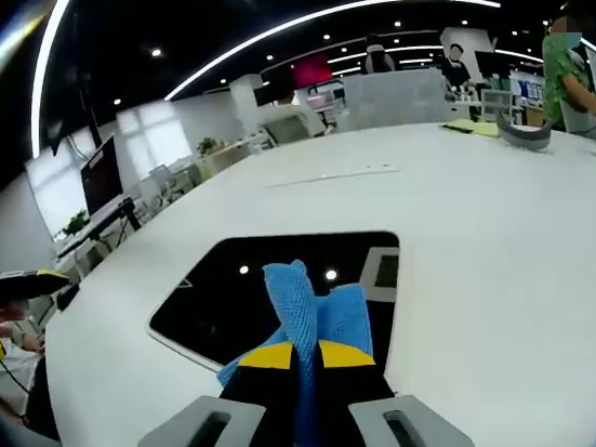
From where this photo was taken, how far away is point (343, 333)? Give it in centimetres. 10.9 centimeters
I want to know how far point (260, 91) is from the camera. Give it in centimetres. 327.8 centimeters
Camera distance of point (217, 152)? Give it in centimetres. 326.4 centimeters
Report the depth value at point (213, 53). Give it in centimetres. 310.4 centimeters
